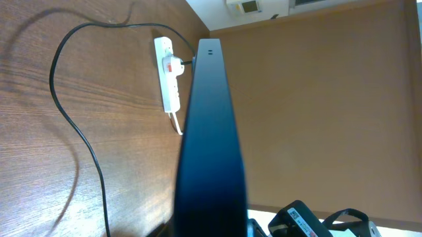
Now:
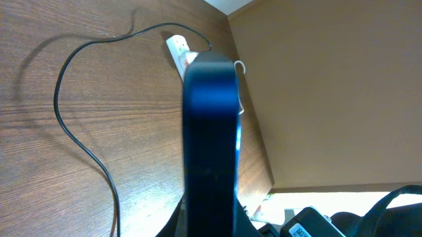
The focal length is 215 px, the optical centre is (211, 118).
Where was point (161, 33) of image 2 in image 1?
[151, 31]
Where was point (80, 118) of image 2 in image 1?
[59, 92]
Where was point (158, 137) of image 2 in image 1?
[127, 129]
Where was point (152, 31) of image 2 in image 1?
[145, 27]
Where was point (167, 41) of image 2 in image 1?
[155, 40]
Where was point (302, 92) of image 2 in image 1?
[258, 119]
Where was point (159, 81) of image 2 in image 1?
[140, 76]
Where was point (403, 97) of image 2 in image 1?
[331, 143]
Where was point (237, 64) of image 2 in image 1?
hidden
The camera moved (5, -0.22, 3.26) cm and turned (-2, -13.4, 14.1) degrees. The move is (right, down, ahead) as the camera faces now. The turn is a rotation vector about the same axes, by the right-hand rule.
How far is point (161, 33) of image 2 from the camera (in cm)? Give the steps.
Match in image 1: (151, 31)
Lens distortion: small
Without the rotation = (151, 31) rotated by (2, 13.4, -14.1) degrees = (182, 37)
Shift in x = 182 - 161 = 21 px
Pixels from centre = 182 - 211 = -29 px
Depth = (focal length * move right - pixels from centre * move ahead) / shift = (215 * 5 - (-29) * 3.26) / 21 = (1075 - (-94.54)) / 21 = 1169.54 / 21 = 55.7 cm
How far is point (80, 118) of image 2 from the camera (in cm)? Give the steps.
Match in image 1: (59, 92)
Lens distortion: small
Without the rotation = (59, 92) rotated by (2, 13.4, -14.1) degrees = (122, 116)
Shift in x = 122 - 80 = 42 px
Pixels from centre = 122 - 211 = -89 px
Depth = (focal length * move right - pixels from centre * move ahead) / shift = (215 * 5 - (-89) * 3.26) / 42 = (1075 - (-290.14)) / 42 = 1365.14 / 42 = 32.5 cm
